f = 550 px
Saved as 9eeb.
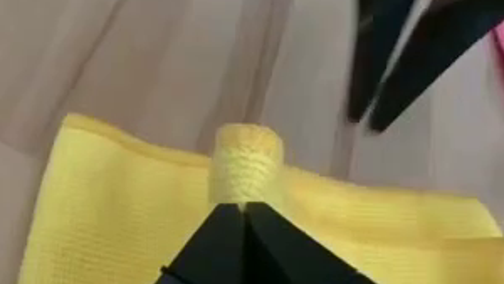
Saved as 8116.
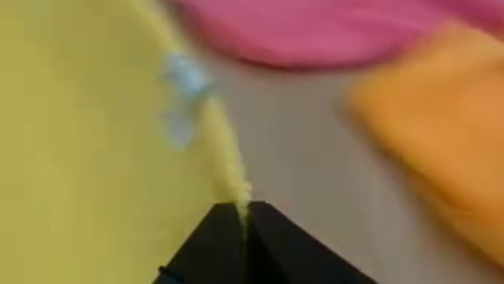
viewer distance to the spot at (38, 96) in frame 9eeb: 18cm
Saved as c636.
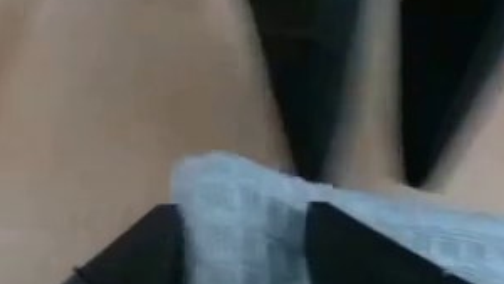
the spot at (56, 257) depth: 11cm
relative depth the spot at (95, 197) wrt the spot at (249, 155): -3cm
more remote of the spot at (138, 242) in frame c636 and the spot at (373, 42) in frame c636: the spot at (373, 42) in frame c636
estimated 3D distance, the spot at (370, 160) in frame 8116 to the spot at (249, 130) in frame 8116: 7cm
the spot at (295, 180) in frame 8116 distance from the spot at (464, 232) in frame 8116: 8cm
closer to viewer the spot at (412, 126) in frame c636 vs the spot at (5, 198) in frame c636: the spot at (5, 198) in frame c636
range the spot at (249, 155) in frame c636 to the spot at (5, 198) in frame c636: 6cm
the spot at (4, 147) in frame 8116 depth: 22cm
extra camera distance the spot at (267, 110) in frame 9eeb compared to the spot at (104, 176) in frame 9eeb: 6cm
